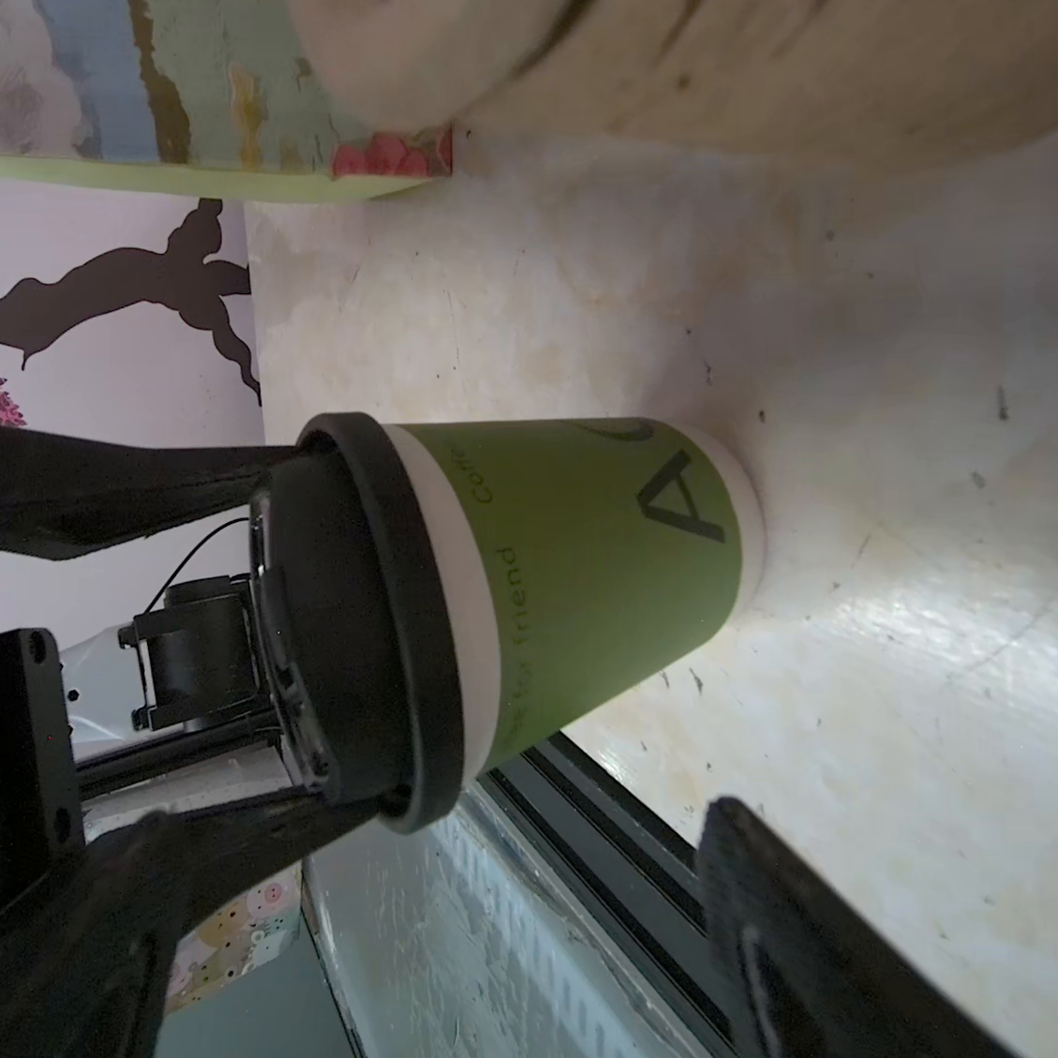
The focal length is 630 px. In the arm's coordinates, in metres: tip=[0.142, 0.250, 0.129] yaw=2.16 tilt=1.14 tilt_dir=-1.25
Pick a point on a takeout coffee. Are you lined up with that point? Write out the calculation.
Takeout coffee: pixel (597, 567)
Where the gripper would land if lowered vertically: (891, 657)
Error right in the image ≈ -0.025 m
Error up in the image ≈ 0.023 m
Image right, in the arm's axes = (cos(yaw), sin(yaw)) = (cos(2.16), sin(2.16)) = (-0.556, 0.831)
Image up, in the arm's axes = (-sin(yaw), cos(yaw)) = (-0.831, -0.556)
Move = error right * image right + error up * image up = -0.025 * (-0.556, 0.831) + 0.023 * (-0.831, -0.556) = (-0.005, -0.034) m
Target = tip + move = (0.142, 0.250) + (-0.005, -0.034) = (0.137, 0.216) m
Distance to move = sqrt((-0.005)^2 + (-0.034)^2) = 0.034 m
Lined up (within 0.02 m)? 0.034 >= 0.02, so no
